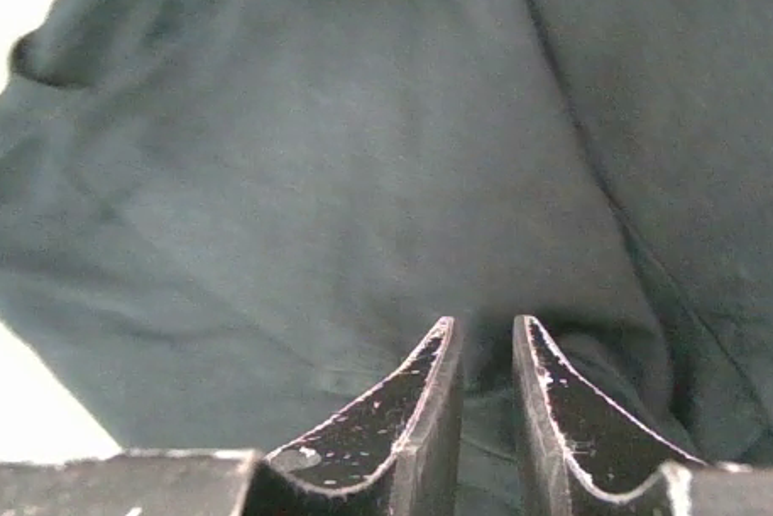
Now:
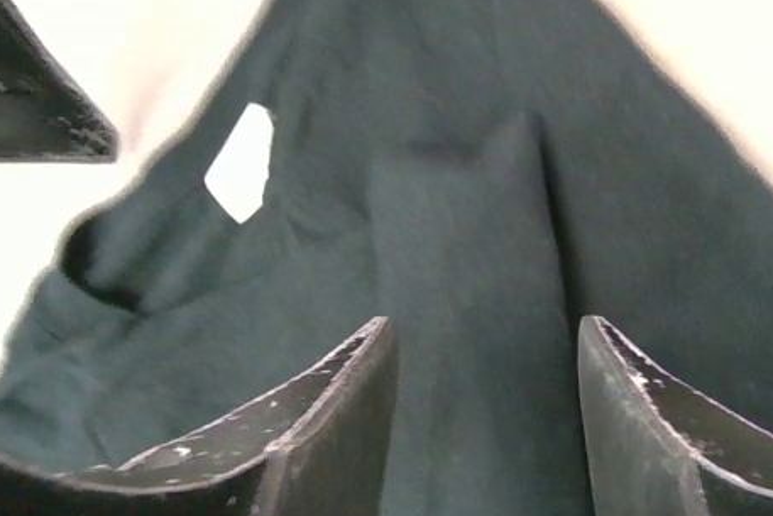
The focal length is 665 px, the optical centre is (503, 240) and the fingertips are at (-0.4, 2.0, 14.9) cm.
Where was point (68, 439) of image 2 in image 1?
[51, 186]
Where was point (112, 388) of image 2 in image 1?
[85, 131]
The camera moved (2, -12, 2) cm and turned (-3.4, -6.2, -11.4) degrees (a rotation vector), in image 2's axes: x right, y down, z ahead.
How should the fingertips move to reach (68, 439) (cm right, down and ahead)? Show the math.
In image 1: (51, 186)
Lens distortion: small
With the camera's turn undone = (51, 186) rotated by (3.4, 6.2, 11.4) degrees = (167, 74)
Disparity in y = 74 - 439 = -365 px
Pixels from centre = 74 - 240 = -166 px
Depth = (focal length * move down - pixels from centre * move ahead) / disparity = (665 * (-12) - (-166) * 2) / (-365) = (-7980 - (-332)) / (-365) = -7648 / (-365) = 21.0 cm
Right of the camera: about -14.0 cm
Down from the camera: about 6.4 cm
From the fingertips = (right, down, depth) - fingertips = (-14.0, 6.4, 21.0) - (-0.4, 2.0, 14.9) = (-13.6, 4.4, 6.1) cm
Between the fingers? no
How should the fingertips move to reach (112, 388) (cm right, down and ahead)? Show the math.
In image 1: (85, 131)
Lens distortion: small
With the camera's turn undone = (85, 131) rotated by (3.4, 6.2, 11.4) degrees = (205, 27)
Disparity in y = 27 - 388 = -361 px
Pixels from centre = 27 - 240 = -213 px
Depth = (focal length * move down - pixels from centre * move ahead) / disparity = (665 * (-12) - (-213) * 2) / (-361) = (-7980 - (-426)) / (-361) = -7554 / (-361) = 20.9 cm
Right of the camera: about -12.5 cm
Down from the camera: about 4.7 cm
From the fingertips = (right, down, depth) - fingertips = (-12.5, 4.7, 20.9) - (-0.4, 2.0, 14.9) = (-12.1, 2.7, 6.0) cm
Between the fingers? no
